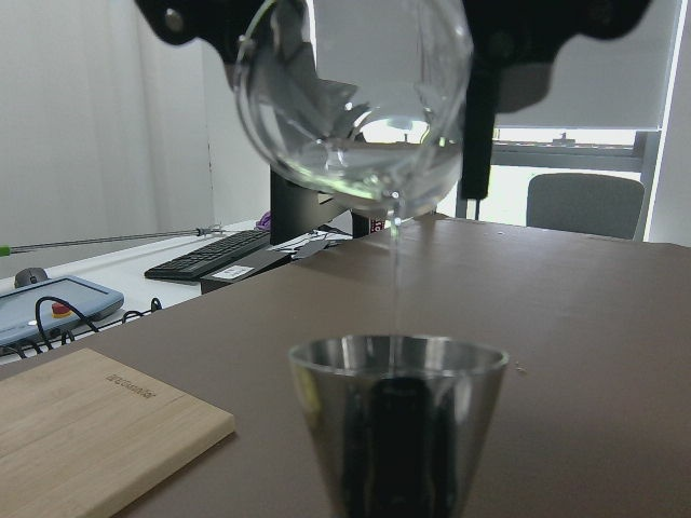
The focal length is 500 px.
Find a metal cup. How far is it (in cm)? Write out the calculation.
Location: (400, 407)
Opposite edges: (309, 426), (487, 426)
Size in the image = 487 - 309 = 178 px
Physical size: about 3.7 cm
Distance = focal length * physical size / size in the image = 500 * 3.7 / 178 = 10.4 cm
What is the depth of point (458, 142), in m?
0.117
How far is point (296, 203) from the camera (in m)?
1.016
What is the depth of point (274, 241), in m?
0.967
